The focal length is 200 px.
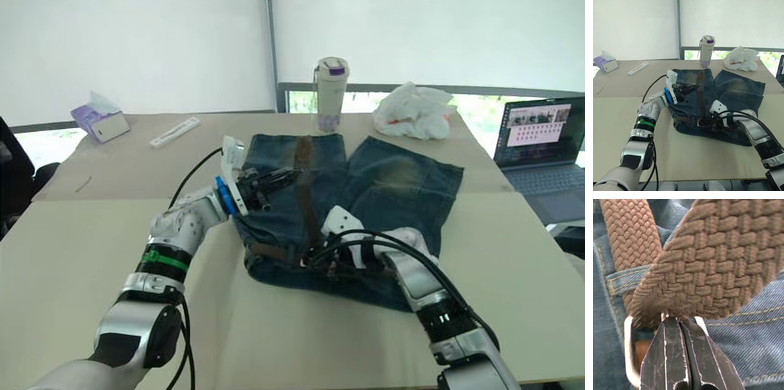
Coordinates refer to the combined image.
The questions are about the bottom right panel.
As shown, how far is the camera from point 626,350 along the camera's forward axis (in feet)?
0.321

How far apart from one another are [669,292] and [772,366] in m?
0.070

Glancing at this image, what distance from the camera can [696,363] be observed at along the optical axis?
0.064m

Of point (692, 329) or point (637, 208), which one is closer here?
point (692, 329)

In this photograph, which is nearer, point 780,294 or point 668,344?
point 668,344

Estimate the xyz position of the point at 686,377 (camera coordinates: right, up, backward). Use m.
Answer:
(-0.001, -0.024, -0.058)

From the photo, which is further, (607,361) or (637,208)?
(637,208)

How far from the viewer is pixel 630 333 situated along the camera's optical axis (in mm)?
102

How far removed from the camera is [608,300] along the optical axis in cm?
11.7

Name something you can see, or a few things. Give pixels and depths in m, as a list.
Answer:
- buckle [629,350]: 0.098 m

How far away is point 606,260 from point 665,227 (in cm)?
5.4

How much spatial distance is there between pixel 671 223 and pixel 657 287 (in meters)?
0.095

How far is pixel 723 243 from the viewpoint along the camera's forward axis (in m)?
0.063

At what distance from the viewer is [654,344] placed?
73 millimetres

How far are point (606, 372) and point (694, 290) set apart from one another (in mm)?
67

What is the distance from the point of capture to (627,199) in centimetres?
13.2

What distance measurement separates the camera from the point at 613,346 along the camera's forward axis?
0.107m

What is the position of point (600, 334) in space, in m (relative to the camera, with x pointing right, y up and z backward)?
(-0.050, -0.023, -0.110)
